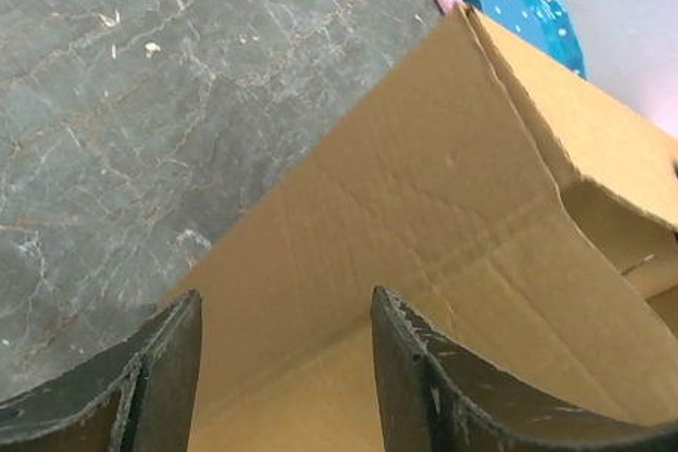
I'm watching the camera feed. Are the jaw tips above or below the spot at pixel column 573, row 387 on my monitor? Above.
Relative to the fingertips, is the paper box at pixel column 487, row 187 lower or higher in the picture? Higher.
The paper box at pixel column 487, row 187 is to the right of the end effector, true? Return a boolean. True
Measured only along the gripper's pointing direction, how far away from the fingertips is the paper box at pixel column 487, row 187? 0.5 in.
